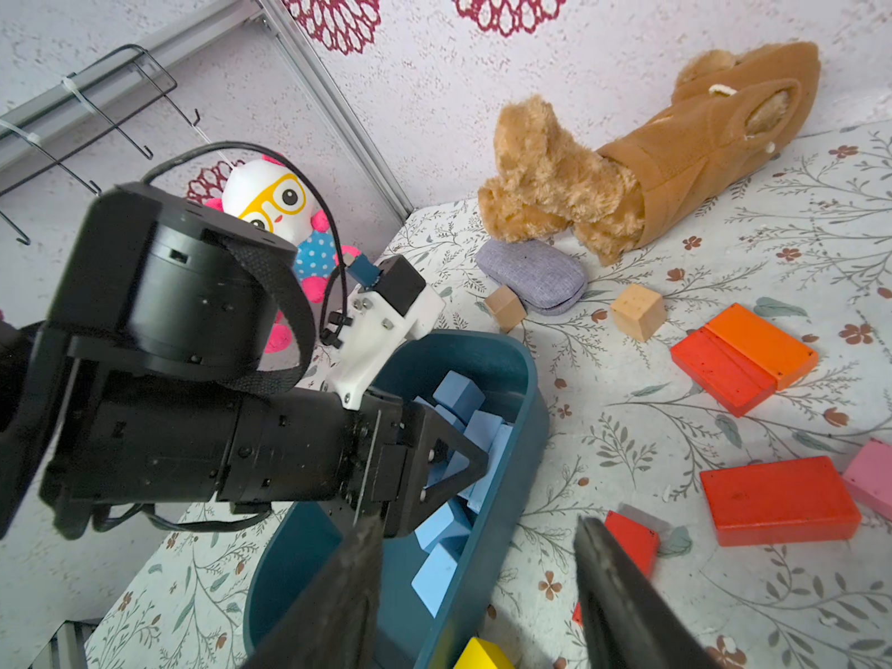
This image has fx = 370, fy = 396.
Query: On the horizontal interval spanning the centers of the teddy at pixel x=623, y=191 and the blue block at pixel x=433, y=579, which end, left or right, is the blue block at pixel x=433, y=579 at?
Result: Left.
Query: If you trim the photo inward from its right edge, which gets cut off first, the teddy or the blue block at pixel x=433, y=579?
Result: The teddy.
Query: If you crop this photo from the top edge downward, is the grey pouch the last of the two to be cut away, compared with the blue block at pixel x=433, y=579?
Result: No.
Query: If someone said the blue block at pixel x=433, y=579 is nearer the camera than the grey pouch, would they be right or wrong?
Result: Right.
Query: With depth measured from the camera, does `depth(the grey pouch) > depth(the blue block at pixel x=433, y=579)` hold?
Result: Yes.
